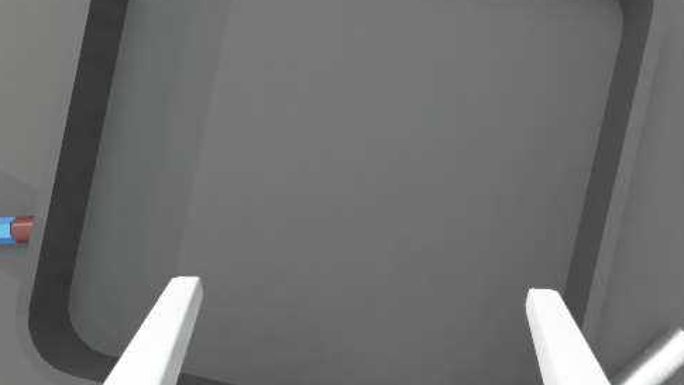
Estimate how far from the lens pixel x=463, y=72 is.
8.4 inches
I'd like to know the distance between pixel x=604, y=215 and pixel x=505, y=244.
1.4 inches
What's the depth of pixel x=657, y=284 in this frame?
8.4 inches
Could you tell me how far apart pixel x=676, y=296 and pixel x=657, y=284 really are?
0.3 inches
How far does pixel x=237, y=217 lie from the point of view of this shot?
8.7 inches
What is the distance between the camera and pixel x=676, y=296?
8.3 inches
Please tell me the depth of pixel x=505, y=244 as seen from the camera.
8.4 inches
